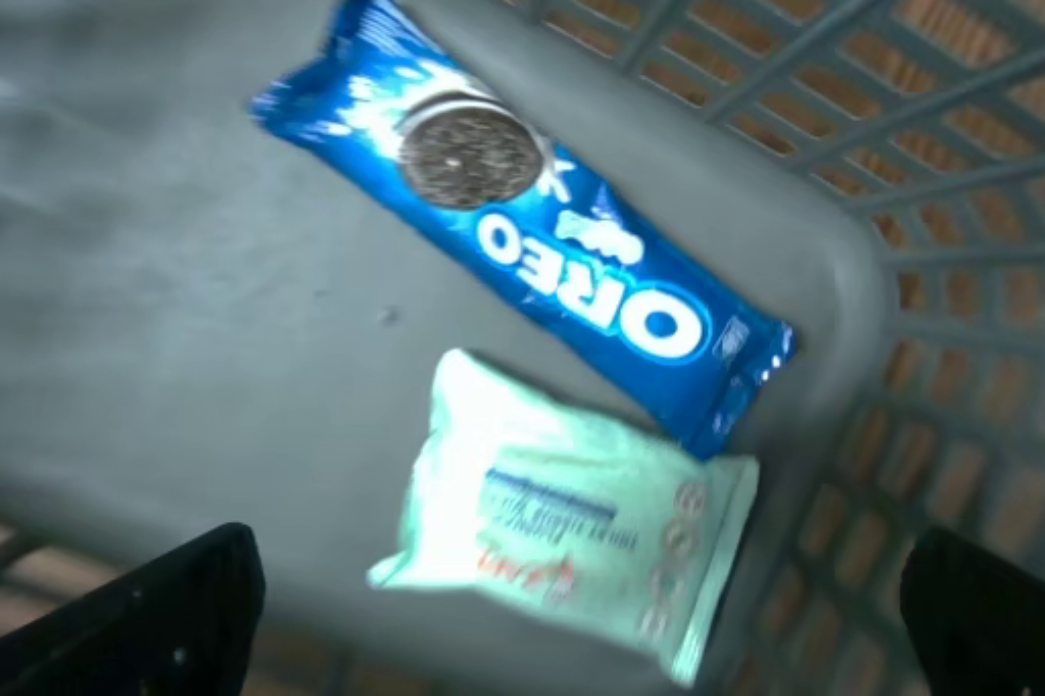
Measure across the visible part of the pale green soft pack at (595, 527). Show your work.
True size ≈ 12.3 cm
Opposite edges: (415, 468), (727, 571)
Apparent size = √((727 - 415)² + (571 - 468)²) = 329 px
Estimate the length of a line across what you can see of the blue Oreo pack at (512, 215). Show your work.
True size ≈ 19.1 cm
Opposite edges: (321, 55), (745, 410)
Apparent size = √((745 - 321)² + (410 - 55)²) = 553 px
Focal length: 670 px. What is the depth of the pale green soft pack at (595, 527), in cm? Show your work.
Distance from the camera = focal length × true size / apparent size = 670 × 12.3 / 329 = 25.0 cm
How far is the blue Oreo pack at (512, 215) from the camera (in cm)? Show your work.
Distance from the camera = focal length × true size / apparent size = 670 × 19.1 / 553 = 23.1 cm
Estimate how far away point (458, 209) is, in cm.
21.7
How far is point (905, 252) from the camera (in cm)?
25.3
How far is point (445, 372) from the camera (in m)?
0.237
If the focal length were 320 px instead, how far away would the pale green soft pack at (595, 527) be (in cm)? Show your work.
Distance from the camera = focal length × true size / apparent size = 320 × 12.3 / 329 = 12.0 cm
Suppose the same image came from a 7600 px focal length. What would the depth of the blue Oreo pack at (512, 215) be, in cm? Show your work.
Distance from the camera = focal length × true size / apparent size = 7600 × 19.1 / 553 = 262.5 cm
